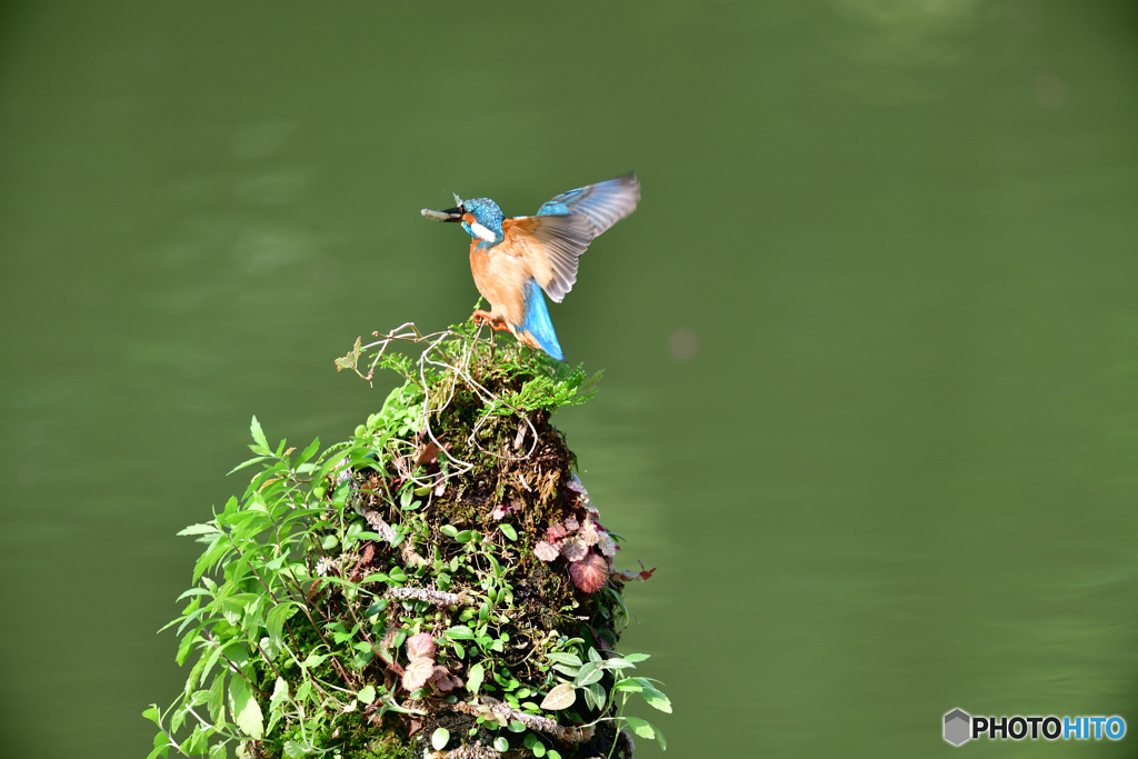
### longest dimension the kingfisher at column 536, row 253
In centimeters, please. Roughly is fine. Spell it out.
sixteen centimetres

### What's the z-distance of the kingfisher at column 536, row 253 from the camera, in centimeters? Roughly is fine. Spell it out.
seventy-one centimetres

